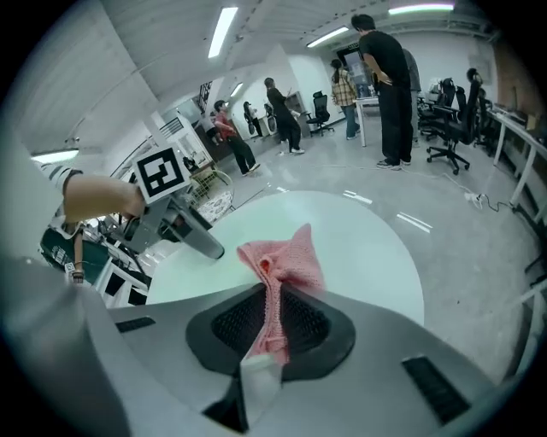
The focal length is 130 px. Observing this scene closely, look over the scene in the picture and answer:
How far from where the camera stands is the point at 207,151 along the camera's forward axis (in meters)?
4.266

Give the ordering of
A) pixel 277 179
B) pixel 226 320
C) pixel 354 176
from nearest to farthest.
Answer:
pixel 226 320 < pixel 354 176 < pixel 277 179

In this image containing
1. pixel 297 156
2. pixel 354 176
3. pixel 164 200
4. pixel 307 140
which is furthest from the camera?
pixel 307 140

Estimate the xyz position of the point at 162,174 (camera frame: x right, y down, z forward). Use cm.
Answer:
(-14.4, -5.8, 13.2)

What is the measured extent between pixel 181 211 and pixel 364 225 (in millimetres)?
290

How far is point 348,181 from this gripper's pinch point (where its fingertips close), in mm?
1525

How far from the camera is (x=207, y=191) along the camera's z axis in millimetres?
2974

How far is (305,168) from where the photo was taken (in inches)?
74.17

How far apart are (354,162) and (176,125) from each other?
25.431 feet

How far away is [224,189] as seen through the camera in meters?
2.612

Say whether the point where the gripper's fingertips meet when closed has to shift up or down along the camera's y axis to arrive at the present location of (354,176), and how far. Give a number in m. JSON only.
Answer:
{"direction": "up", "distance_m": 0.550}

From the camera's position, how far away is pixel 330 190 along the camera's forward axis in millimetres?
1306

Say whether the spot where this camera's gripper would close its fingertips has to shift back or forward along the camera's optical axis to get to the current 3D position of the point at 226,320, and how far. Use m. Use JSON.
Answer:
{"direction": "back", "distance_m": 0.043}

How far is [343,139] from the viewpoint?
2.219m

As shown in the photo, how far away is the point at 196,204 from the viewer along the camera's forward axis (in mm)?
2753

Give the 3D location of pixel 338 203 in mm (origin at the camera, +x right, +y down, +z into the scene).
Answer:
(137, -34, 257)

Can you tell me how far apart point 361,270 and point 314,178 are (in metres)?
1.617

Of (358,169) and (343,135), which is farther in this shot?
(343,135)

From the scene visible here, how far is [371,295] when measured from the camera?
0.376 ft

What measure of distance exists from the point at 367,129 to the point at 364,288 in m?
3.594

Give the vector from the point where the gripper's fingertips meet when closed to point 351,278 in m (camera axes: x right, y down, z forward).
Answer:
(0.104, 0.021, 0.032)

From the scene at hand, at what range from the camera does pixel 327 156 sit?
6.217 ft

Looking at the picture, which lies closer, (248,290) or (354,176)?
(248,290)

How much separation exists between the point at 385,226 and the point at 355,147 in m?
2.347

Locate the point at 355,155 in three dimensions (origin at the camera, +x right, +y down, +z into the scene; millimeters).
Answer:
(1193, -940, 1610)

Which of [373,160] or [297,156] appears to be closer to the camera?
[373,160]

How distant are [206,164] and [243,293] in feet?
9.434
